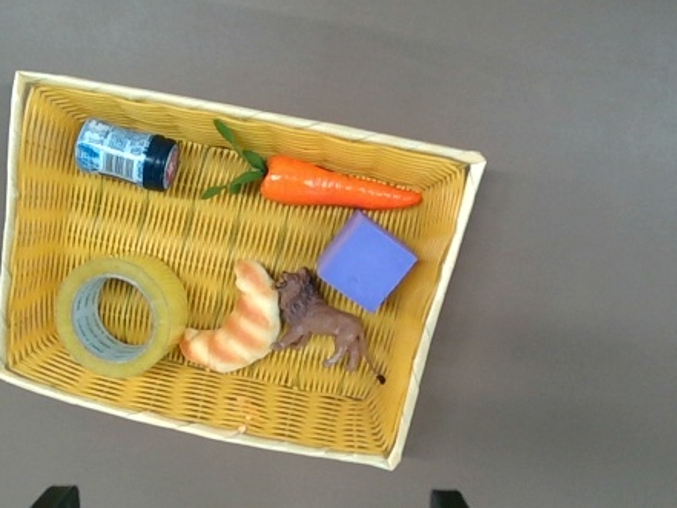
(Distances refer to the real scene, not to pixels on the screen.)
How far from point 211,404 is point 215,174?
221 mm

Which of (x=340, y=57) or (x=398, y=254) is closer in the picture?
(x=398, y=254)

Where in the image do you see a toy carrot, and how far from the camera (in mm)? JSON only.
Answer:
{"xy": [336, 189], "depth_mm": 533}

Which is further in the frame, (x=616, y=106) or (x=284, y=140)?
(x=616, y=106)

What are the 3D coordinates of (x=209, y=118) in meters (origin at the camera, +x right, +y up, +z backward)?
(-0.107, 0.111, -0.491)

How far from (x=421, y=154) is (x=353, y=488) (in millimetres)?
349

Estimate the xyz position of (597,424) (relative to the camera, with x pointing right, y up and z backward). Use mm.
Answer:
(259, -171, -600)

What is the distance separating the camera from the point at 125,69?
0.545 m

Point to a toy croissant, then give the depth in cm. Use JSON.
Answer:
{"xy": [237, 329], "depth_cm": 55.4}

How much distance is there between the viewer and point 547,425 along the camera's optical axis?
0.599 meters

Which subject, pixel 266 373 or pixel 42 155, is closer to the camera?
pixel 42 155

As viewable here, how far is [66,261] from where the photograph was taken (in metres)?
0.569

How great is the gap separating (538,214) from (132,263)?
377 mm

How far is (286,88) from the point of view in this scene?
0.549 m

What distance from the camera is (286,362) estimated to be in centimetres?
58.3

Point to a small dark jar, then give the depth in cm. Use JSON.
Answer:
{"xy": [126, 154], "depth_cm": 50.1}

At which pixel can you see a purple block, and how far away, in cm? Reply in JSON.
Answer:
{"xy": [366, 261], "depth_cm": 51.1}

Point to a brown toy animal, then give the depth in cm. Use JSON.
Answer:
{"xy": [320, 319], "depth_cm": 55.1}

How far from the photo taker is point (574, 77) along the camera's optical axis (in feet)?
1.804

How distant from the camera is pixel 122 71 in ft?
1.789

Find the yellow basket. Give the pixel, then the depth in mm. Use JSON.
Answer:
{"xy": [36, 361], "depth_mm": 553}

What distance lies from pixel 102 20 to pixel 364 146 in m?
0.270

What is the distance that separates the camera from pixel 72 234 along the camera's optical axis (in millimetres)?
565
